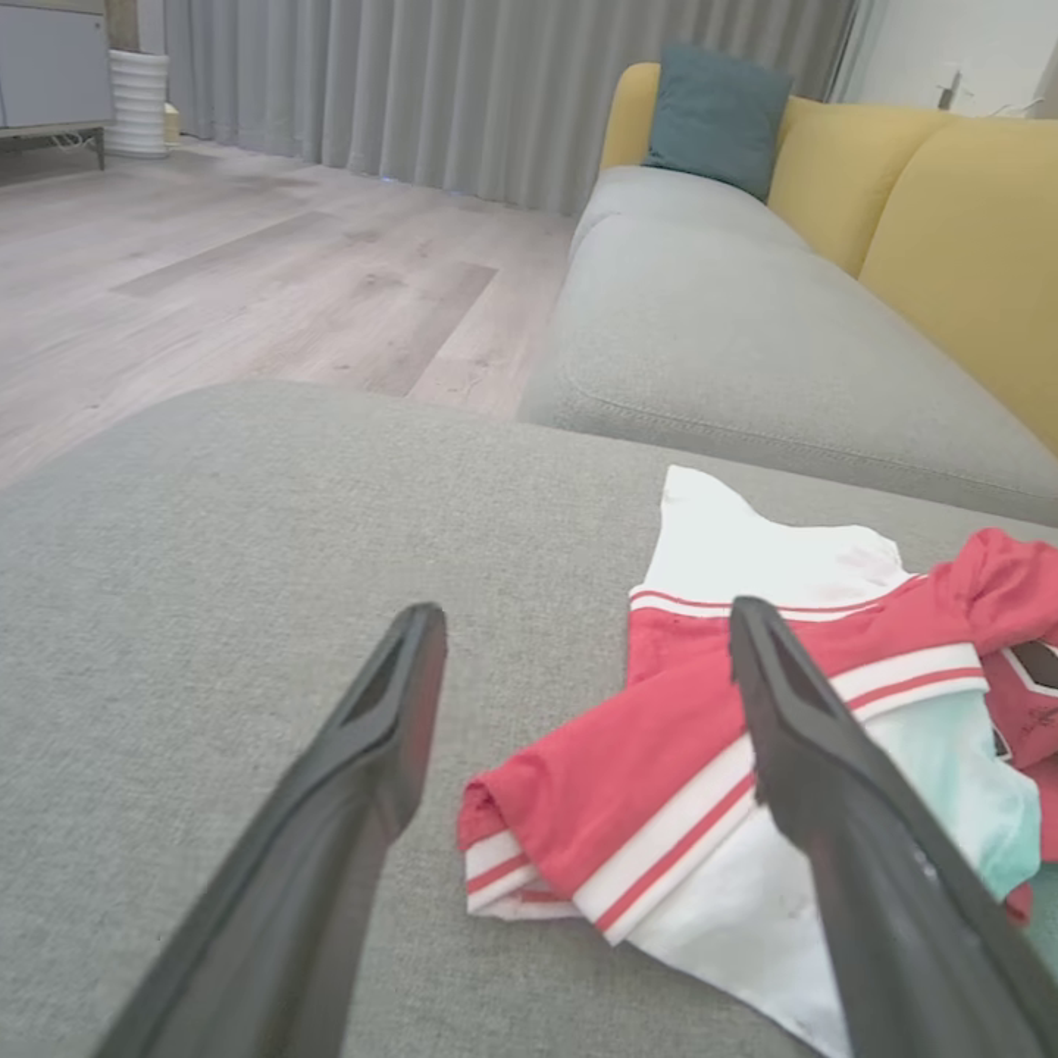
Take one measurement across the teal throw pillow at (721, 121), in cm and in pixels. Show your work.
Real size: about 42.6 cm
Opposite edges: (655, 107), (776, 134)
Size in the image = sqrt((776 - 655)^2 + (134 - 107)^2) = 124 px
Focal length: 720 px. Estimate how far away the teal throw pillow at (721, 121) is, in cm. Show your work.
Depth = focal length * real size / size in the image = 720 * 42.6 / 124 = 247.4 cm
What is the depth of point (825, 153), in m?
1.939
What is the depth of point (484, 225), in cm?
287.4
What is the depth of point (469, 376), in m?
1.511
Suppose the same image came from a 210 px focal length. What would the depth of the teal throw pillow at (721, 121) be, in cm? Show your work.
Depth = focal length * real size / size in the image = 210 * 42.6 / 124 = 72.1 cm
